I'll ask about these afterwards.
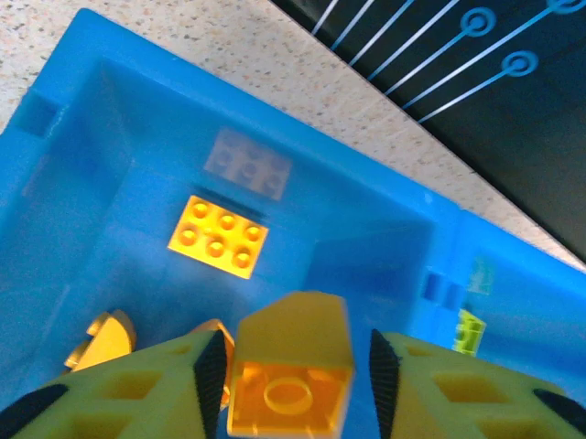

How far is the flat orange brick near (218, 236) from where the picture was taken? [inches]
Around 7.8 inches
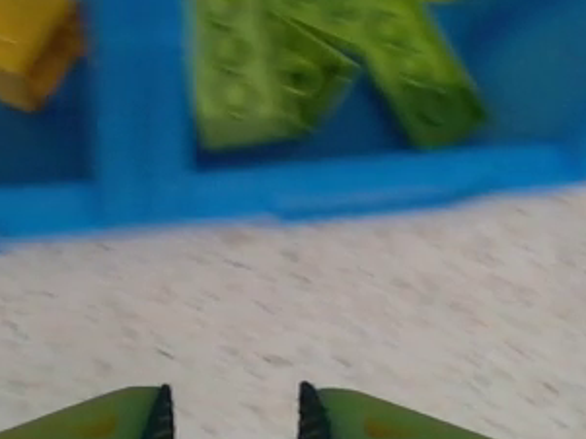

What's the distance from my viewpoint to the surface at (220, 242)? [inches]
Around 11.0 inches
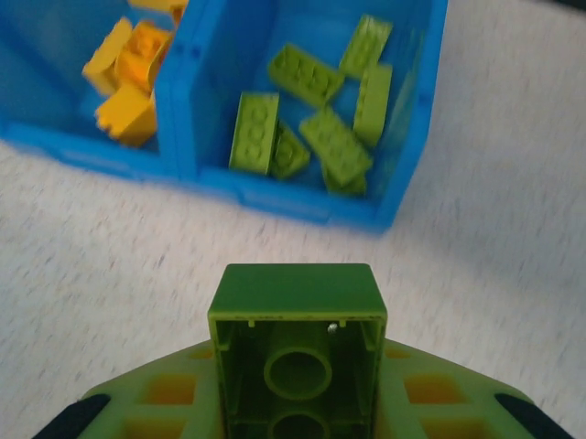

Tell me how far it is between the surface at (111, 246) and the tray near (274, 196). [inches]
Around 6.0 inches
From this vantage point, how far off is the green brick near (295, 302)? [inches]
Around 2.8 inches
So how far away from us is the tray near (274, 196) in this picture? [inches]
Around 9.9 inches
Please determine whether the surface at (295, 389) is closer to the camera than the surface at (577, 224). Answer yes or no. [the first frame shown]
Yes
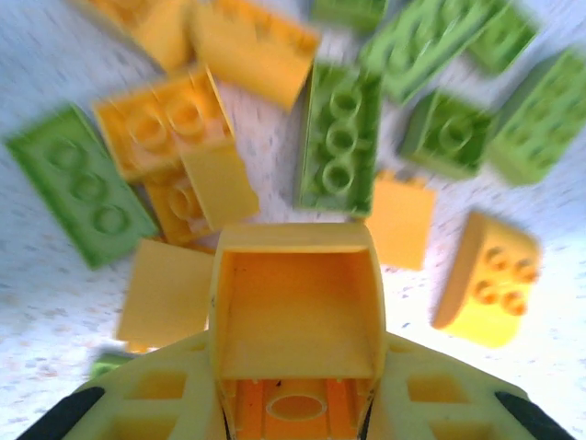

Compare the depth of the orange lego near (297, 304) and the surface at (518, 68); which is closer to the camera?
The orange lego near (297, 304)
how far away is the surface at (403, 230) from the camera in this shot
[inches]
Around 6.4 inches
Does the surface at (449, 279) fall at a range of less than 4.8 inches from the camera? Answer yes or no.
No
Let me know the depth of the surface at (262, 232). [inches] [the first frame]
Around 8.2 inches
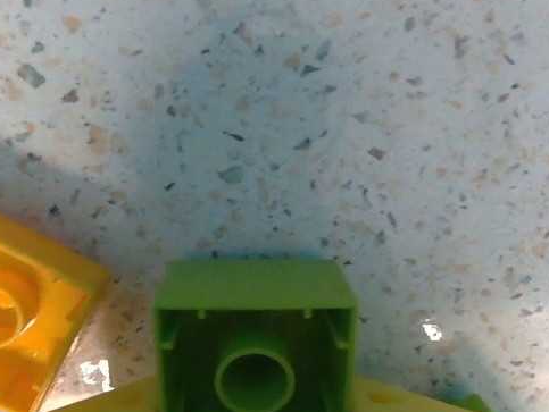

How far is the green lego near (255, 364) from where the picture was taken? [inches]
Around 3.0 inches
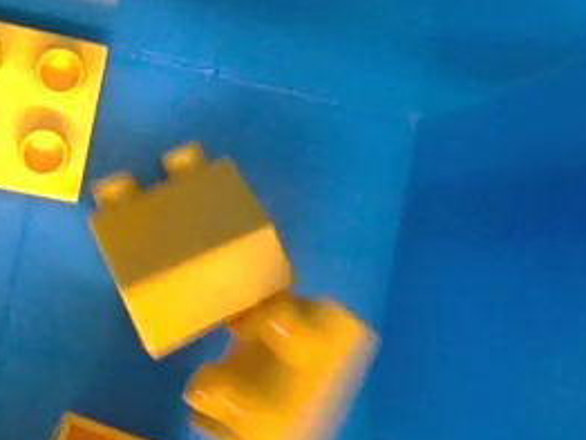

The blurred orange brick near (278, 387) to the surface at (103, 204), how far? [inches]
Around 2.0 inches
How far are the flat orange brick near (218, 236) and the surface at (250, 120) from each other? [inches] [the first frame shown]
Around 3.7 inches
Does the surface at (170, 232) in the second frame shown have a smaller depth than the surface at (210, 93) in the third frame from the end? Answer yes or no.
No
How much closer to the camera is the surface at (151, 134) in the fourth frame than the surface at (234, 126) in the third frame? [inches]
6.5 inches
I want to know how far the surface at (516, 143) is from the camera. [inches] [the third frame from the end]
Around 6.5 inches
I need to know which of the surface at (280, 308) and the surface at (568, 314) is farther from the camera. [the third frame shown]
The surface at (568, 314)
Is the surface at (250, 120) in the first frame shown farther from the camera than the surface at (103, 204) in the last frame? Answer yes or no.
No
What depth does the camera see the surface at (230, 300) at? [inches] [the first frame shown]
Around 8.4 inches
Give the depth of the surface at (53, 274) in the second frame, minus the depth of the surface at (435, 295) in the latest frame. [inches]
3.2 inches
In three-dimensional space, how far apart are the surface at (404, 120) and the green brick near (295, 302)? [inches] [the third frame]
Around 7.4 inches
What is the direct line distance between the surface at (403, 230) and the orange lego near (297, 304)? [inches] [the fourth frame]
Around 3.9 inches
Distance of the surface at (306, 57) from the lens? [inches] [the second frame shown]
Around 10.8 inches
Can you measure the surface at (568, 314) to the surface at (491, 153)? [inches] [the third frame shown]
Around 5.8 inches
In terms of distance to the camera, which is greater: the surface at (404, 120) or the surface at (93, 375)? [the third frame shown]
The surface at (93, 375)
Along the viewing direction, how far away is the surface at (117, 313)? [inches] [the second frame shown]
Around 10.5 inches
